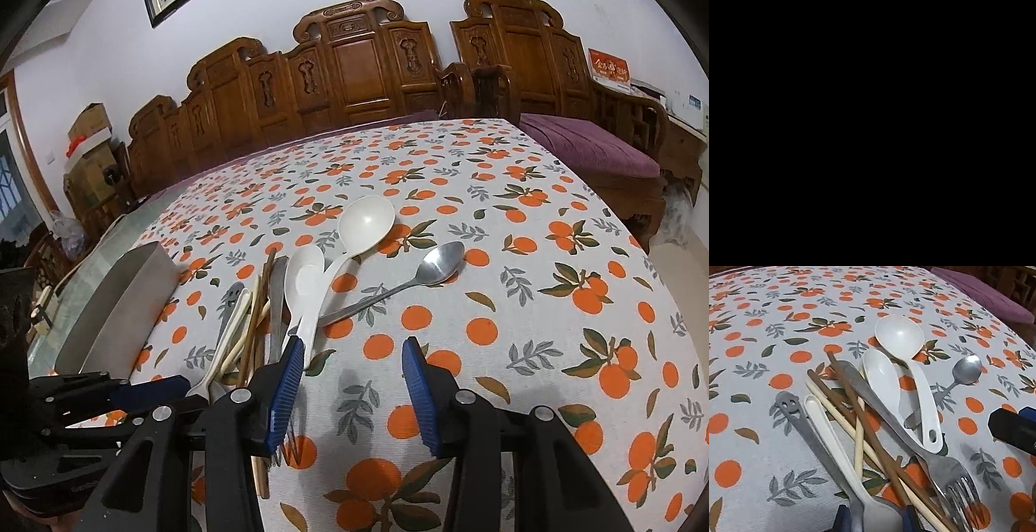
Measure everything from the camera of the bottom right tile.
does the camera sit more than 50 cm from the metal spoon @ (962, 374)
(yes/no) No
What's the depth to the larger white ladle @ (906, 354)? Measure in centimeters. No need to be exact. 25
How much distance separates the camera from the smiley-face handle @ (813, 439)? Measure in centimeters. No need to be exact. 17
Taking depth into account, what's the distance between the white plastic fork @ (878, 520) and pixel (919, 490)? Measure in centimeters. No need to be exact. 5
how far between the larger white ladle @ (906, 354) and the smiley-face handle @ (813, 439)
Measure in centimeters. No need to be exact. 13
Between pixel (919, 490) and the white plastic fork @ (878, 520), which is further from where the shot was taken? pixel (919, 490)
